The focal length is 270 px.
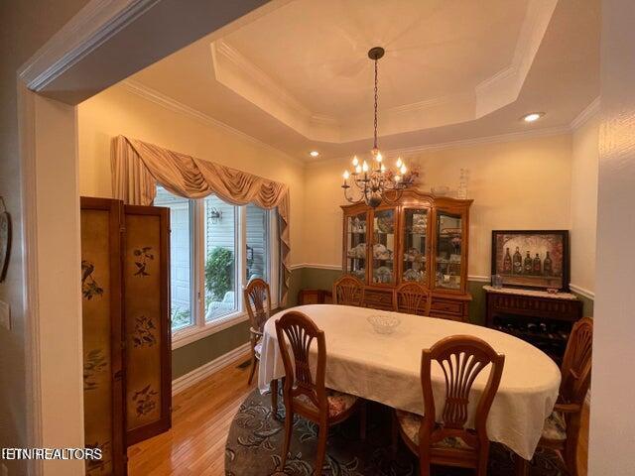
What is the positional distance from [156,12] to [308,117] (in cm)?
273

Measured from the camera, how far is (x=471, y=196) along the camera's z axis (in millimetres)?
3318

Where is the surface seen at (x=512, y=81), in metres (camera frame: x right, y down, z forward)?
(1.67, -1.34, 2.33)

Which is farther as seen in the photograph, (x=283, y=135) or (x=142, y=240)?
(x=283, y=135)

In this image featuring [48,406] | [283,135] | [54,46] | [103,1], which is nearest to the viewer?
[103,1]

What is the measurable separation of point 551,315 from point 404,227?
165cm

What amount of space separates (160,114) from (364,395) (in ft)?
8.82

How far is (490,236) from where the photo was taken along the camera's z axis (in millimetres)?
3209

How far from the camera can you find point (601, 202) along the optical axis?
0.39m

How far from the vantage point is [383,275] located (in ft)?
11.4

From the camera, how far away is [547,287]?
9.42 ft

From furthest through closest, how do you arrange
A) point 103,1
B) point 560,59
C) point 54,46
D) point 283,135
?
point 283,135
point 560,59
point 54,46
point 103,1

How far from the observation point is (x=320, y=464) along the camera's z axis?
1.58 metres

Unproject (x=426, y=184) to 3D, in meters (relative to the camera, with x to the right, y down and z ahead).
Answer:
(1.41, -0.69, 3.53)

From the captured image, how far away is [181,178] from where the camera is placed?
236 centimetres

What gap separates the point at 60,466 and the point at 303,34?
109 inches

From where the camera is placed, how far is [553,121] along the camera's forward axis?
2740 millimetres

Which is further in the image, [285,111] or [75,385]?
[285,111]

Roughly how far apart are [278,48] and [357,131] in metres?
1.49

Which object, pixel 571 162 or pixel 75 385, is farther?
pixel 571 162

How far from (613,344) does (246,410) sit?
8.28 ft

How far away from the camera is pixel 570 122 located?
276 cm

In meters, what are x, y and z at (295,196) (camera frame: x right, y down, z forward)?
(-0.34, -0.62, 4.10)
